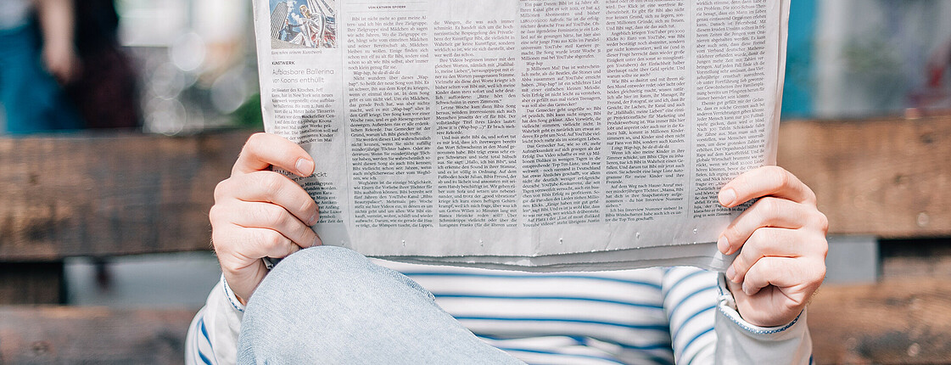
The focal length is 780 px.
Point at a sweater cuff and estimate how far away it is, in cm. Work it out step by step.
Pixel: (738, 319)
Edges: (717, 298), (780, 332)
Size in the image = √((780 − 717)² + (332 − 298)²) = 72 px
Physical size ≈ 6.5 cm
Distance from the camera = focal length × physical size / size in the image = 780 × 6.5 / 72 = 70.4 cm
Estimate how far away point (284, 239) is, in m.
0.679
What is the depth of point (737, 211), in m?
0.689
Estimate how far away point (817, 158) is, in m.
0.980
